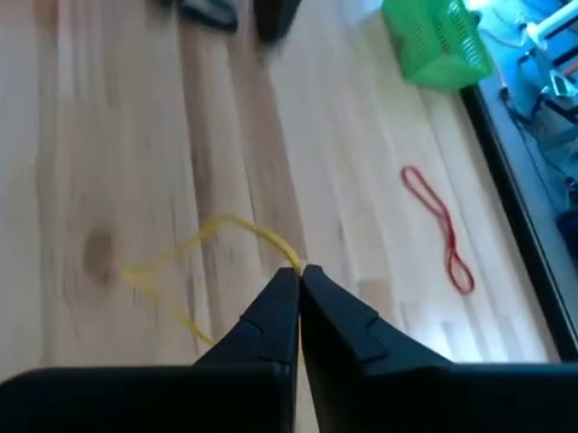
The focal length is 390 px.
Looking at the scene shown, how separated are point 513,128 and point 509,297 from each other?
8.993 ft

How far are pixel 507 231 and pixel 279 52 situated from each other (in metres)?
0.343

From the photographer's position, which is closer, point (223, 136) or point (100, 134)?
point (100, 134)

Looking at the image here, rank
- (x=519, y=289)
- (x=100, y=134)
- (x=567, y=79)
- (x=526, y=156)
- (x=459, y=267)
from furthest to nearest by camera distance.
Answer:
(x=567, y=79)
(x=526, y=156)
(x=519, y=289)
(x=459, y=267)
(x=100, y=134)

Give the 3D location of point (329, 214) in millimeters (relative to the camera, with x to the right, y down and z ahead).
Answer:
(34, -1, 336)

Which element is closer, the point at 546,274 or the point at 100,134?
the point at 100,134

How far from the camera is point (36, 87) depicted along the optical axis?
0.237 metres

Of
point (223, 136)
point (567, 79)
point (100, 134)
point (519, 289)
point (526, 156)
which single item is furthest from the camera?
point (567, 79)

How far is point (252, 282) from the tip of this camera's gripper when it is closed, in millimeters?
168

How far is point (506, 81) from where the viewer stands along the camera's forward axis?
2.988 m

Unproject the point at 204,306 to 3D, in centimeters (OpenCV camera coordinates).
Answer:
(-5.5, 5.7, 24.7)

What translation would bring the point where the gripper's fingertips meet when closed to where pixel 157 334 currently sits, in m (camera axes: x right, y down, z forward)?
(-0.081, 0.051, 0.115)

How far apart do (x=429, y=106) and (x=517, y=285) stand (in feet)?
0.769

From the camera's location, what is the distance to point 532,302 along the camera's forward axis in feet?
1.515

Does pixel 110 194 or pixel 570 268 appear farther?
pixel 570 268

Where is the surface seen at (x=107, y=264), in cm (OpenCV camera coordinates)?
(-10.7, 2.8, 22.4)

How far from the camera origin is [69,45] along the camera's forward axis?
260 mm

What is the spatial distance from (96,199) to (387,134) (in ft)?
1.000

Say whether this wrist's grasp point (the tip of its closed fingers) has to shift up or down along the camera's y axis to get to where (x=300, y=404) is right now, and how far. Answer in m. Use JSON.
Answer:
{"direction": "down", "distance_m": 0.106}

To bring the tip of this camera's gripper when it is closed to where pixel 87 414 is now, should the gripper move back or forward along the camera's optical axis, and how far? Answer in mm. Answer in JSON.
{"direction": "back", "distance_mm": 75}

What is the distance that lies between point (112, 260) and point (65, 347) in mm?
53

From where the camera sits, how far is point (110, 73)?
0.269m

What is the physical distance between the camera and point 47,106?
0.236 metres

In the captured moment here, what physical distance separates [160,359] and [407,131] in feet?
1.168

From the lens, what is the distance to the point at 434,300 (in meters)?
0.371

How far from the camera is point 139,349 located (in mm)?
217

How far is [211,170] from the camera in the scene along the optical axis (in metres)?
0.287
